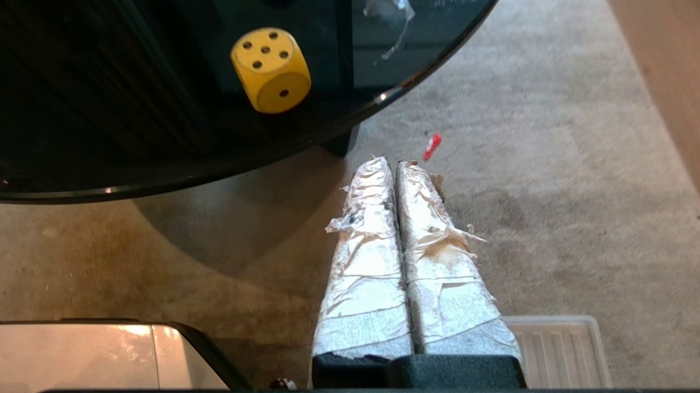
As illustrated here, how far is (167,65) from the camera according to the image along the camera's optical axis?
0.361 metres

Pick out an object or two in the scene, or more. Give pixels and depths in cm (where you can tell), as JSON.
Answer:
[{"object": "yellow die", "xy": [271, 70], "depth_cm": 29.3}, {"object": "flat ribbed clear lid", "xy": [558, 352]}]

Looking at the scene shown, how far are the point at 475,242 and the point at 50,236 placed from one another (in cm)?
83.3

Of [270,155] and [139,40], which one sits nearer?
[270,155]

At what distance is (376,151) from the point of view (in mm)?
822

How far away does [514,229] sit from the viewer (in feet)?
2.429

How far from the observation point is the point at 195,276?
2.378 feet

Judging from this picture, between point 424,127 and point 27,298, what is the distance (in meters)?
0.839

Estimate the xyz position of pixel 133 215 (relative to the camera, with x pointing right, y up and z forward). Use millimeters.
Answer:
(-435, -37, 778)

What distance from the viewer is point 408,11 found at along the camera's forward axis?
374 mm

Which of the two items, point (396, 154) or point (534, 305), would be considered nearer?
point (534, 305)

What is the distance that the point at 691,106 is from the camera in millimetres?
846

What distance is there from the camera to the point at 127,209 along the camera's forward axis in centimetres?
79.1

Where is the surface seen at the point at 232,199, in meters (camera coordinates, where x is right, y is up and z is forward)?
(-0.239, -0.006, 0.785)

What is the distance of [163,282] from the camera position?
0.723m

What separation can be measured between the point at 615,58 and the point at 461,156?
1.591 ft

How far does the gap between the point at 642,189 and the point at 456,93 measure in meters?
0.433

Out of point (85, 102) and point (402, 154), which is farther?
point (402, 154)
